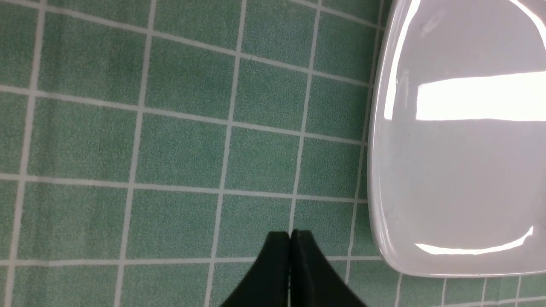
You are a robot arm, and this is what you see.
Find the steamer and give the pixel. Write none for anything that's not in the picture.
none

